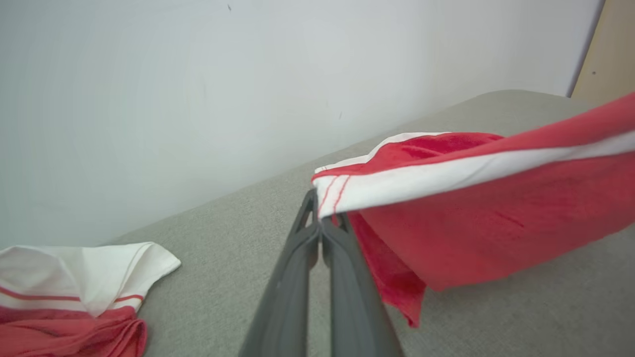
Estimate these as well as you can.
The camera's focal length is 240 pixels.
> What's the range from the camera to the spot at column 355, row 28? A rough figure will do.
Close to 0.50 meters.
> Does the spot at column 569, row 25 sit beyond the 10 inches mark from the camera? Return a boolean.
True
